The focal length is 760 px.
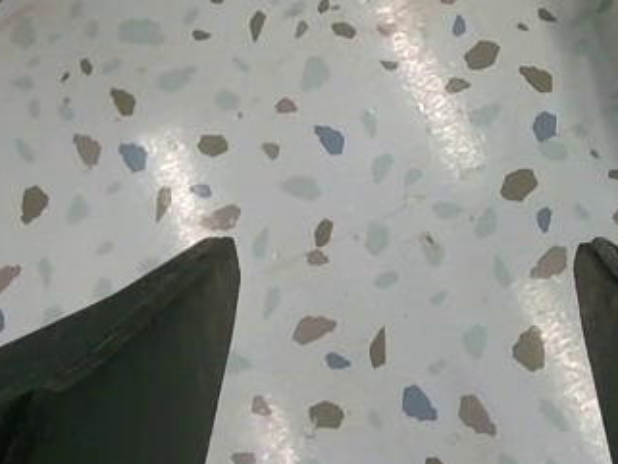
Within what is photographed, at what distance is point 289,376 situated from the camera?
0.363m

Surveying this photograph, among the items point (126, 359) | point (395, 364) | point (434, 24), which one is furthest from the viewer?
point (434, 24)

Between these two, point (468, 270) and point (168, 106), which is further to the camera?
point (168, 106)

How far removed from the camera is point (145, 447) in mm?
107

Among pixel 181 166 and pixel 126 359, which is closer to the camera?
pixel 126 359

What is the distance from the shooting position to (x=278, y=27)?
40.4cm

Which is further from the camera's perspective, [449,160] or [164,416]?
[449,160]

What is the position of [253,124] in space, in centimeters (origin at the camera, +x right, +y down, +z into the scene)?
(-2.8, -5.6, 39.5)

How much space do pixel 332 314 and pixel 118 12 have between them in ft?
0.681

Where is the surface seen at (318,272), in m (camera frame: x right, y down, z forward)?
(0.005, 0.019, 0.371)

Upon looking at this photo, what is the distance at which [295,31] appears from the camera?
1.316ft

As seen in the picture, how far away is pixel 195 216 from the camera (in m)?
0.390

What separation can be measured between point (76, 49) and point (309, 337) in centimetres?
20.6

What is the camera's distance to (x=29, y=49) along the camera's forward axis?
1.420 ft

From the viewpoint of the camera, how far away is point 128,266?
392 mm

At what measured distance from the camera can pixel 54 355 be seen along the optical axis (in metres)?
0.094

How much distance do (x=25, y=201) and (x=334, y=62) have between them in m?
0.175

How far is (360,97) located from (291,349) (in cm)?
13.0

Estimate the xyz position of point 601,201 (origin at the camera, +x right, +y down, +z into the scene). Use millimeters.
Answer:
(140, -14, 348)

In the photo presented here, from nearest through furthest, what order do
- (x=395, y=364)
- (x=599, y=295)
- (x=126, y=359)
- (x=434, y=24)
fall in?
(x=126, y=359), (x=599, y=295), (x=395, y=364), (x=434, y=24)

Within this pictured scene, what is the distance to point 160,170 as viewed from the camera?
1.312 ft

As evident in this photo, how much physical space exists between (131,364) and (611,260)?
0.077 meters
